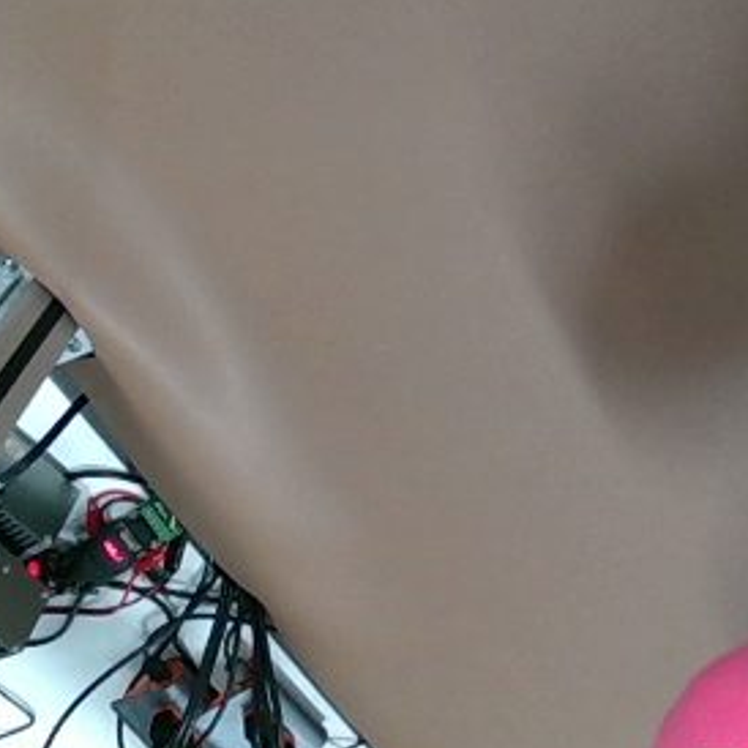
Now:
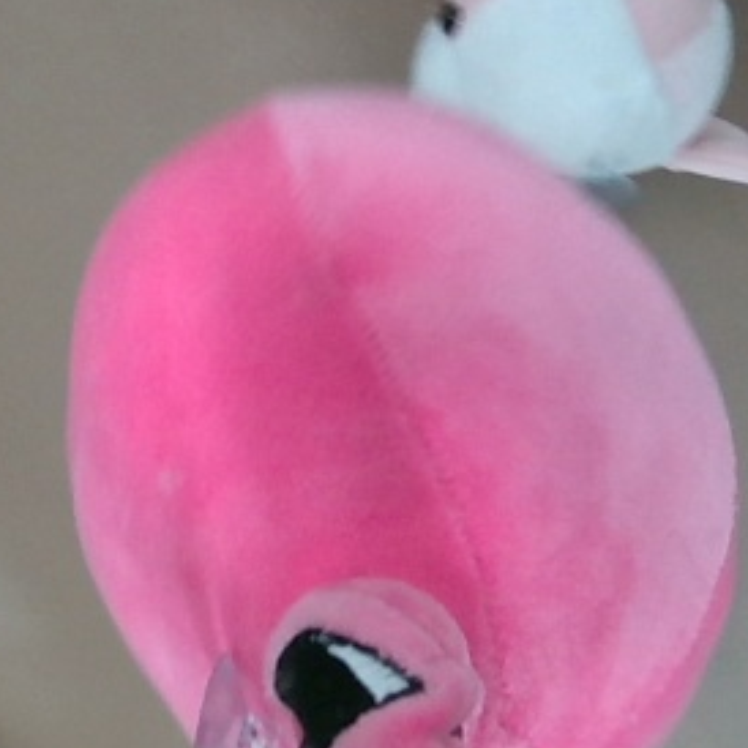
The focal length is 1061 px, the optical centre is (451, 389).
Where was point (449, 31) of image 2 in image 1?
out of view
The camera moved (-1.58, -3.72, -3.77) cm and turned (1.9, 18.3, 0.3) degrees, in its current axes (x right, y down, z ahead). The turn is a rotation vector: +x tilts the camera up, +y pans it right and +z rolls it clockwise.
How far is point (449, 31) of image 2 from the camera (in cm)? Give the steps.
Same point in image 1: out of view, so can't triangulate
Estimated depth: about 37.2 cm
